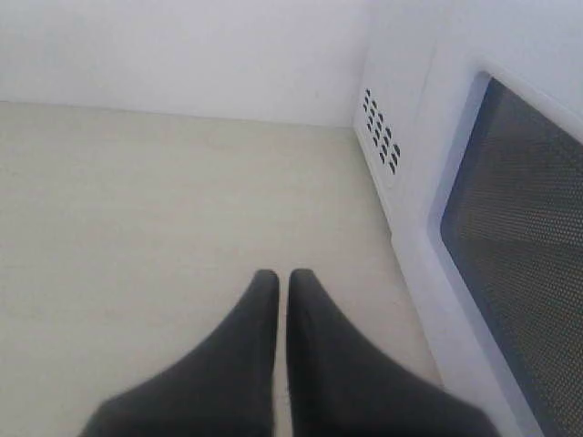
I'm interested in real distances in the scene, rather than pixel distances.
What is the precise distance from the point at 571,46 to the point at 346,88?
0.441m

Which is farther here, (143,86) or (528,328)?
(143,86)

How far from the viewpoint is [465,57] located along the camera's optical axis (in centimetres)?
31.2

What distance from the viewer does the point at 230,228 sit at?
0.443 m

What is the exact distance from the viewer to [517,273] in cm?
24.7

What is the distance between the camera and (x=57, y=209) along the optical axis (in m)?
0.445

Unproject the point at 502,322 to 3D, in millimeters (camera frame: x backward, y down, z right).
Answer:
(-258, 71, 121)

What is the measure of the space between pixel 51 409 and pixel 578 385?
0.945 ft

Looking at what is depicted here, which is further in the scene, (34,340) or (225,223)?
(225,223)

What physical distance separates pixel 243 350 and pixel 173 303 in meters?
0.299

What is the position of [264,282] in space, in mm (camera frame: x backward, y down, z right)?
(-106, 20, -6)

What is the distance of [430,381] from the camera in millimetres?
316

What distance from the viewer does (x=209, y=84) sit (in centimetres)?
62.4

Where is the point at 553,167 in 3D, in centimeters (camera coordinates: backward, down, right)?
(-22.3, -1.5, 13.0)

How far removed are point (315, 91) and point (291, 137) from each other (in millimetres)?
74

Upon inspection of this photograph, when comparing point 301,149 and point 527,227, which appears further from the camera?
point 301,149

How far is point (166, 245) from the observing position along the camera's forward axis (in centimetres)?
41.4

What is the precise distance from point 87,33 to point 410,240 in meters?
0.485

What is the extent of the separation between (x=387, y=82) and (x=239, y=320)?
1.442 ft

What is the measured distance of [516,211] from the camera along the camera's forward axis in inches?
9.89

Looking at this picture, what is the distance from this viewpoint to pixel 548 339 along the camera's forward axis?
0.222 m

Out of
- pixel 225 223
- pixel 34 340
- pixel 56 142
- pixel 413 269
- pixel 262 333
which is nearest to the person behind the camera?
pixel 262 333

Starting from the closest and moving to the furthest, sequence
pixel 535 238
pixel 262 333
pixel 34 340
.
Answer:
pixel 262 333, pixel 535 238, pixel 34 340
